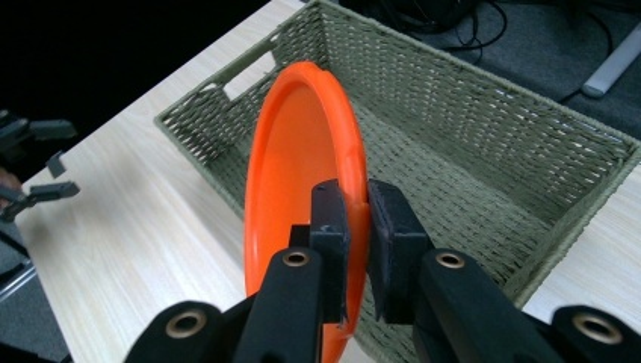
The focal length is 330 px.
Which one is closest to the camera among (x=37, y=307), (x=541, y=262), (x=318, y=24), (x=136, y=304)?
(x=541, y=262)

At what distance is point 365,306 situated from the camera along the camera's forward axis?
34.1cm

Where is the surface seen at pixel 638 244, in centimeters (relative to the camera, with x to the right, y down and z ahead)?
(31.5, 6.2, 32.3)

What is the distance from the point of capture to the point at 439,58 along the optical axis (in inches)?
13.55

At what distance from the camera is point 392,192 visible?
9.4cm

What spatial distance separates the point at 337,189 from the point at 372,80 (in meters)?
0.394

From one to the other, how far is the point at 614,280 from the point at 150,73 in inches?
38.24

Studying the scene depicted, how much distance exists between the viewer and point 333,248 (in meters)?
0.075

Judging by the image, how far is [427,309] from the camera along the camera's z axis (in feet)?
0.226

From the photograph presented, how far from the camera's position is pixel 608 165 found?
0.933 feet

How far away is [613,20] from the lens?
134.9 cm

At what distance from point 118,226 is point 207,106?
0.217 metres

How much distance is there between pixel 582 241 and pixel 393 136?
0.233 m

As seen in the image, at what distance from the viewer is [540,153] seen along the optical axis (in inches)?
12.96

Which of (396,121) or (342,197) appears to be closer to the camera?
(342,197)

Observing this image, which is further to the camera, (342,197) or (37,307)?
(37,307)

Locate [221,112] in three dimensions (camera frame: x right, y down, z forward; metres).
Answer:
(-0.128, -0.089, 0.427)
